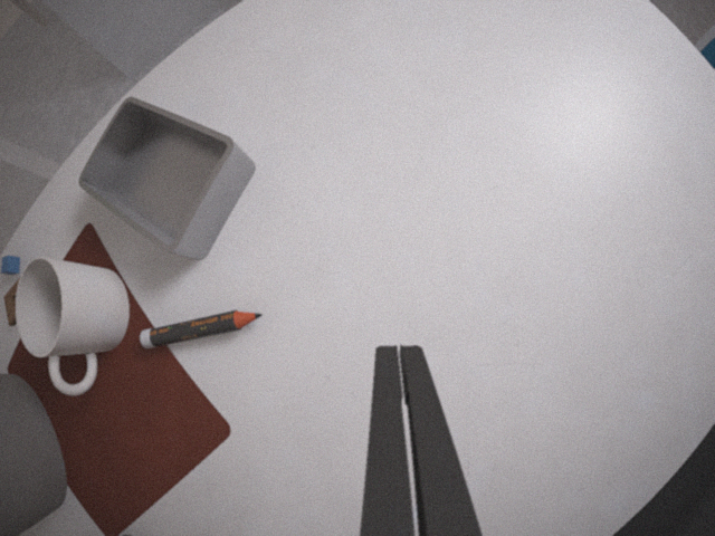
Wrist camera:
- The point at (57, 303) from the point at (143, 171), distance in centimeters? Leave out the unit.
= 15.9
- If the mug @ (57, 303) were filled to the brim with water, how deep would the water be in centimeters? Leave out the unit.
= 7.6
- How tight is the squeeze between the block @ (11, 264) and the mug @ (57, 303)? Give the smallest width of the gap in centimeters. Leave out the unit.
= 14.4
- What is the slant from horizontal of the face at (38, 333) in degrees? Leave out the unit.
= 90
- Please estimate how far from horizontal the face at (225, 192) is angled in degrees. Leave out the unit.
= 90
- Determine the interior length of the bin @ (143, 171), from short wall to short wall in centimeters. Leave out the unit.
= 14.3
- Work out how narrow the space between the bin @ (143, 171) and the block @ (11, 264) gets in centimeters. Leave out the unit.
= 18.9
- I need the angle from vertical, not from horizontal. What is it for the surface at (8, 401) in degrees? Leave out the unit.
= 6
